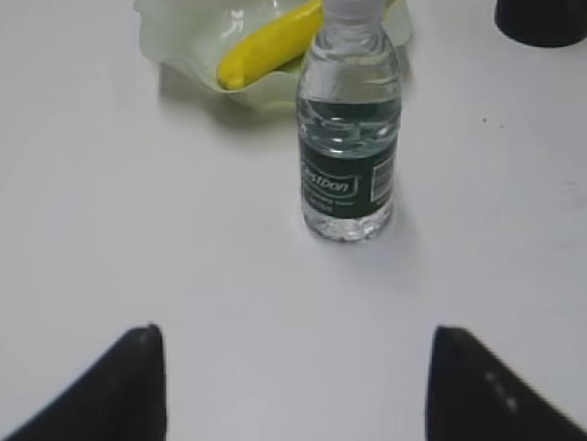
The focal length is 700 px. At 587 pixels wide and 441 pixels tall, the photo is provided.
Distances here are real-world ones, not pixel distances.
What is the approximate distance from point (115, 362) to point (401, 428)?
286 mm

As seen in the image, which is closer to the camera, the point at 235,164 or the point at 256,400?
the point at 256,400

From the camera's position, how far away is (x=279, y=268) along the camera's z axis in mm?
430

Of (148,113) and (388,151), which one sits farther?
(148,113)

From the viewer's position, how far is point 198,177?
484 mm

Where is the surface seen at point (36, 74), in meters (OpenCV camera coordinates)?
(-0.211, -0.120, 0.567)

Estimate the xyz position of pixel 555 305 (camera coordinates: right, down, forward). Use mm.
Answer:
(149, 48, 408)

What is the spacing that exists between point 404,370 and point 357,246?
0.088 m

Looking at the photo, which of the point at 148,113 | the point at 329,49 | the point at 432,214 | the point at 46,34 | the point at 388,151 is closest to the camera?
the point at 329,49

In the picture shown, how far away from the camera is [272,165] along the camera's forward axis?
1.603 feet

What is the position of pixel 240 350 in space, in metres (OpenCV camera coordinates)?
(-0.029, 0.073, 0.394)

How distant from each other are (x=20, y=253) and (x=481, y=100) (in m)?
0.345

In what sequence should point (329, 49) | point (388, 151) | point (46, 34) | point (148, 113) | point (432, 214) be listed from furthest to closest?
point (46, 34)
point (148, 113)
point (432, 214)
point (388, 151)
point (329, 49)

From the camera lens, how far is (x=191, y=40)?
1.883ft

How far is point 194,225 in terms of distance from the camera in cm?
45.6

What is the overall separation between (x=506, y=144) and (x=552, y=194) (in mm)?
52

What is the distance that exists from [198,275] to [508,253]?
190 mm

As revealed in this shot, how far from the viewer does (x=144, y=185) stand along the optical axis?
481 millimetres

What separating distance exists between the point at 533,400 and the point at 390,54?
0.286 meters

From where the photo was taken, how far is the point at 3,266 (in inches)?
17.29

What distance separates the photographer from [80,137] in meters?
0.516

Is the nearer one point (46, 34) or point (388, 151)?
point (388, 151)

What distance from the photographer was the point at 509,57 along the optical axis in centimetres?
56.1
